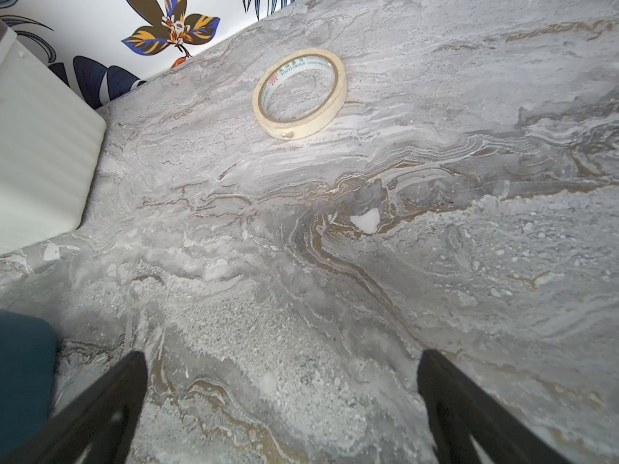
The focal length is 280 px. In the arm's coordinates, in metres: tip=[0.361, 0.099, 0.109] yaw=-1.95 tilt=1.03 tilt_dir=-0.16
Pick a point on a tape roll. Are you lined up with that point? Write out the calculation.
Tape roll: at (308, 59)
Spot straight below the gripper: (340, 375)
Gap right in the picture: about -0.006 m
Gap up in the picture: about 0.274 m
Picture right, in the arm's axes = (cos(yaw), sin(yaw)) = (cos(-1.95), sin(-1.95)) = (-0.370, -0.929)
Picture up, in the arm's axes = (-sin(yaw), cos(yaw)) = (0.929, -0.370)
Move = gap right * picture right + gap up * picture up = -0.006 * (-0.370, -0.929) + 0.274 * (0.929, -0.370) = (0.257, -0.096) m
New position = tip + move = (0.361, 0.099) + (0.257, -0.096) = (0.618, 0.003) m
Distance to move = sqrt(0.257^2 + (-0.096)^2) = 0.274 m
Lined up (within 0.02 m)? 0.274 >= 0.02, so no
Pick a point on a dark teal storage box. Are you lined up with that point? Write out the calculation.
Dark teal storage box: at (7, 341)
Spot straight below the gripper: (340, 375)
Gap right in the picture: about -0.252 m
Gap up in the picture: about 0.021 m
Picture right, in the arm's axes = (cos(yaw), sin(yaw)) = (cos(-1.95), sin(-1.95)) = (-0.370, -0.929)
Picture up, in the arm's axes = (-sin(yaw), cos(yaw)) = (0.929, -0.370)
Move = gap right * picture right + gap up * picture up = -0.252 * (-0.370, -0.929) + 0.021 * (0.929, -0.370) = (0.113, 0.226) m
New position = tip + move = (0.361, 0.099) + (0.113, 0.226) = (0.474, 0.325) m
Distance to move = sqrt(0.113^2 + 0.226^2) = 0.253 m
Lined up (within 0.02 m)? 0.253 >= 0.02, so no
